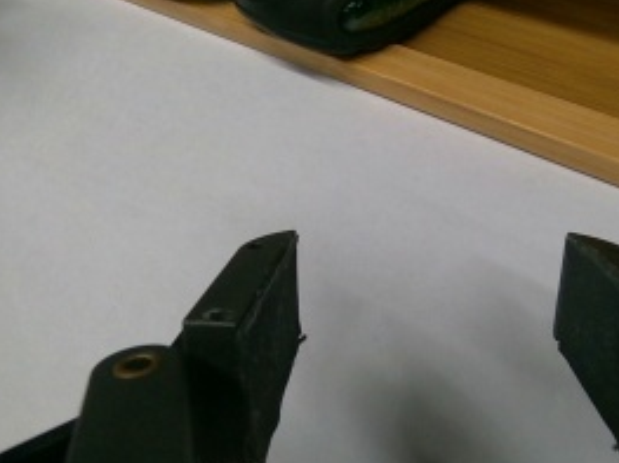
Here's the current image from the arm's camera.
> Distance from the surface at [502, 17] to the surface at [333, 142]?
They're about 0.094 m apart.
> Straight-line distance, the surface at [154, 57] to the surface at [154, 146]?
Around 0.057 m.
> Give me the range from the camera to the surface at [502, 17].
I'd say 0.204 m.
